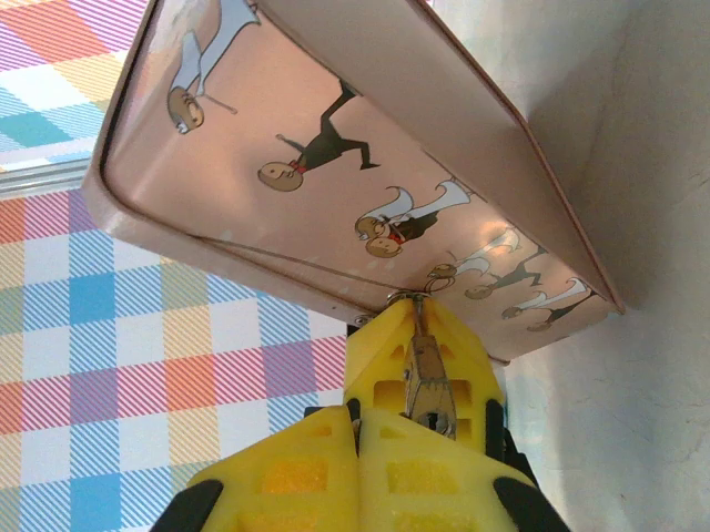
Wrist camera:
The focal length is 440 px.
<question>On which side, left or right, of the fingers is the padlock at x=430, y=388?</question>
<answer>I'd say right.</answer>
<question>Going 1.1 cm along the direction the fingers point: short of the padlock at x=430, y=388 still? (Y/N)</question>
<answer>Y</answer>
